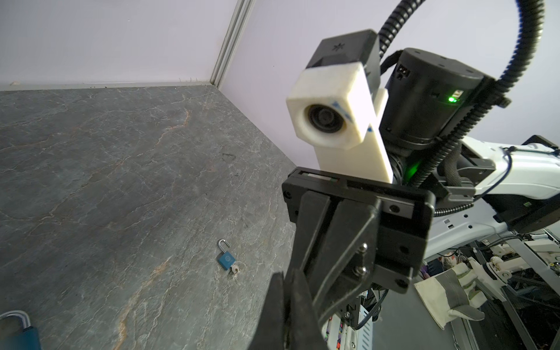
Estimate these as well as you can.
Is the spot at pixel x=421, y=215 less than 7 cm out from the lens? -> No
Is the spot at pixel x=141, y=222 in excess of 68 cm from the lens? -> No
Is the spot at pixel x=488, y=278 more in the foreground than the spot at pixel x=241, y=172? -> No
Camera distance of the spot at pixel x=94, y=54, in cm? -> 44.4 cm
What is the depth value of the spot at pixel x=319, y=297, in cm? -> 9.8 cm
